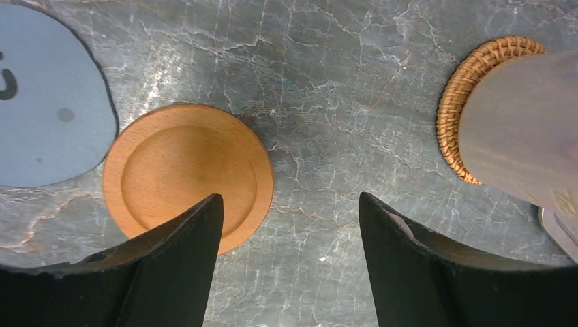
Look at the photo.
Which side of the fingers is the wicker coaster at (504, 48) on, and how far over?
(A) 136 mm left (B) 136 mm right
B
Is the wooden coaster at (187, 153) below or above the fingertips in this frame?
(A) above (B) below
A
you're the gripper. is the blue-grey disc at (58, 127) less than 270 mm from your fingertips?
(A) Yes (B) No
A
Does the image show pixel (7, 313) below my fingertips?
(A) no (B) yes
B
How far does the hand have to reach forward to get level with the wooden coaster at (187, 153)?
24 mm
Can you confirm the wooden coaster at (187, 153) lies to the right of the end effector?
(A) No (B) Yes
A
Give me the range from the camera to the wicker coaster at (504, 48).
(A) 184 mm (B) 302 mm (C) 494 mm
A
